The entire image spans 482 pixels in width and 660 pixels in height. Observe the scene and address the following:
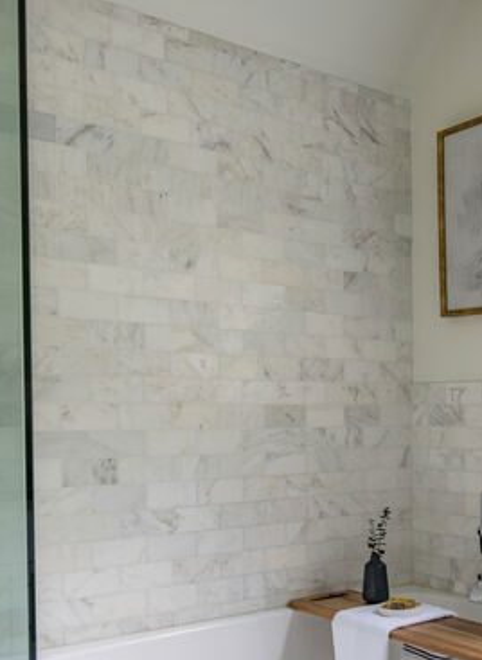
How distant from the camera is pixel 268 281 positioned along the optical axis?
126 inches

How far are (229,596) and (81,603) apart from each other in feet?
1.86

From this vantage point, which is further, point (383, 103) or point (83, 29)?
point (383, 103)

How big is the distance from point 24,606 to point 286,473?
1.90m

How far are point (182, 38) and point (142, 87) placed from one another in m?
0.25

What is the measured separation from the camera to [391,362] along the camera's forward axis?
3528 mm

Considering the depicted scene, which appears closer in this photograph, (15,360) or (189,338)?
(15,360)

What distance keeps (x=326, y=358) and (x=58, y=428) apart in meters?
1.14

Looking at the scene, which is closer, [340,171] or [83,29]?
[83,29]

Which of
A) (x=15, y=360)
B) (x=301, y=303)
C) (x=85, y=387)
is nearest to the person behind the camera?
(x=15, y=360)

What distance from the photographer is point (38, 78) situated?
277cm

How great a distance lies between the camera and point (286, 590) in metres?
3.12

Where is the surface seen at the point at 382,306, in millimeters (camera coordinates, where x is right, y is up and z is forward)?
(587, 93, 3523)

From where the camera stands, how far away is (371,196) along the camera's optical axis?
354 centimetres

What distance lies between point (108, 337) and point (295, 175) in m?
1.02

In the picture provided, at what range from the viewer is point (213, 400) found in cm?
301

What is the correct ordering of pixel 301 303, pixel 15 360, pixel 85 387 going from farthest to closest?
1. pixel 301 303
2. pixel 85 387
3. pixel 15 360

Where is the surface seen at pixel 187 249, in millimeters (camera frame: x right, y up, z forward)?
(-179, 271, 3005)

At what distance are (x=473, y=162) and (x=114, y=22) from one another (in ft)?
4.64

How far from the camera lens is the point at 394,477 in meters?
3.48

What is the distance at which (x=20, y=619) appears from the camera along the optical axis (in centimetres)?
135

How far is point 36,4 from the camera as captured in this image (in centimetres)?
279

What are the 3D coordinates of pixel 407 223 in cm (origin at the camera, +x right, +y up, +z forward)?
(71, 44, 365)
